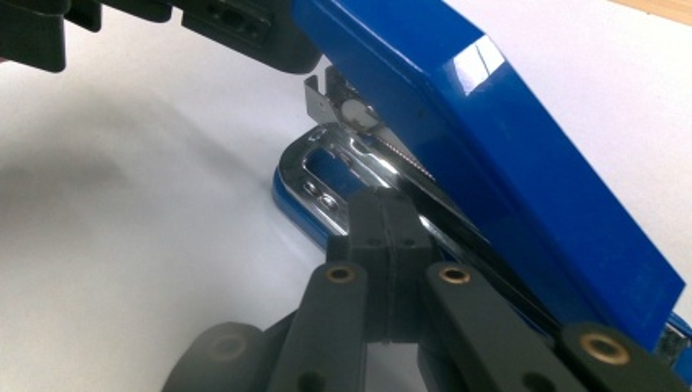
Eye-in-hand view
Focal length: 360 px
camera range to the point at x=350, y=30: 0.075 meters
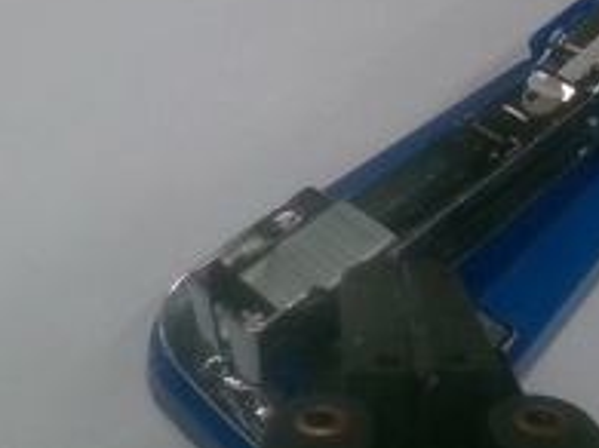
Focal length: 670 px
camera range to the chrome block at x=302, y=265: 0.089 meters
